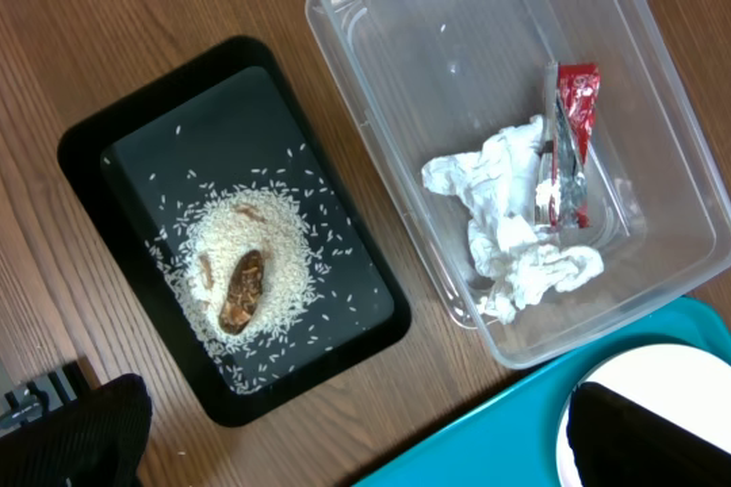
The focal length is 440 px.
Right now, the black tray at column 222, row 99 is 33.5 cm from the gripper tips.
